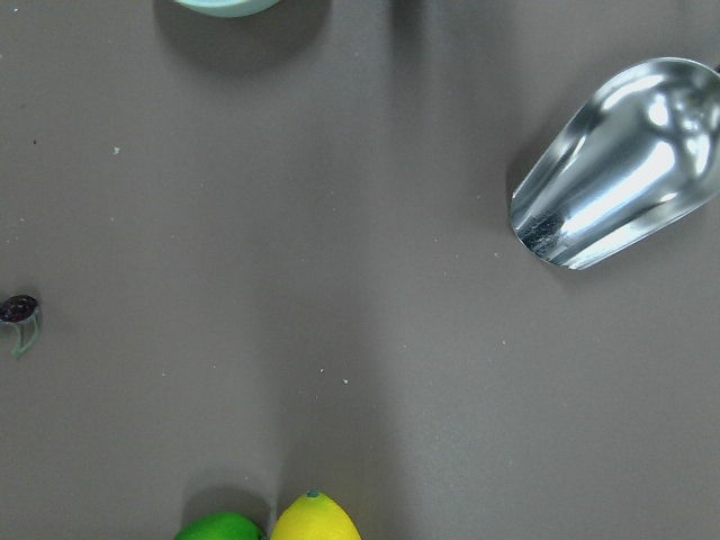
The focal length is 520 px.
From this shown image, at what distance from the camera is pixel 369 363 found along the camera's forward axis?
1.250 ft

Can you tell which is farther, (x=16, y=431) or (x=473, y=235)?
(x=16, y=431)

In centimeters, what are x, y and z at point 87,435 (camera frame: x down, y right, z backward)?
(13.1, -21.5, -40.6)

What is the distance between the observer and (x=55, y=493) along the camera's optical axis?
41.1 centimetres

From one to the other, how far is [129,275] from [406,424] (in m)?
0.237

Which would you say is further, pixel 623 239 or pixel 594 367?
pixel 594 367

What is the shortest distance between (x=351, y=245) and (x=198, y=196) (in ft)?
0.399

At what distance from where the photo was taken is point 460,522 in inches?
14.86

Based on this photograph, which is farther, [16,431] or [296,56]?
[16,431]

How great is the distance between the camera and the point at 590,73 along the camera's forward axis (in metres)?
0.359

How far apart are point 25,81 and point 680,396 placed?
1.763ft

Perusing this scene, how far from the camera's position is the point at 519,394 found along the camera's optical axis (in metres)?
0.370

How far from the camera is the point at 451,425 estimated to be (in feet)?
1.233

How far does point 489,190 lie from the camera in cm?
36.8

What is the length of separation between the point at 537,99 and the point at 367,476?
0.297m

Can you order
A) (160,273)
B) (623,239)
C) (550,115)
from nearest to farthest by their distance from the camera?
(623,239), (550,115), (160,273)

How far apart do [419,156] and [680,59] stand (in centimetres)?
17.1

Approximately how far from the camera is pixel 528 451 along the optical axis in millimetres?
371

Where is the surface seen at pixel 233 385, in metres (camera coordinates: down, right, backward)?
(0.088, -0.097, -0.392)

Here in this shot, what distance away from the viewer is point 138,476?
403mm

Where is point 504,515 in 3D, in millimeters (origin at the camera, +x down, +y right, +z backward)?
(178, 103, -374)

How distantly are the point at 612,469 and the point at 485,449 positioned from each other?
8.9 cm

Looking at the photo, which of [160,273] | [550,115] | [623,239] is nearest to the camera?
[623,239]
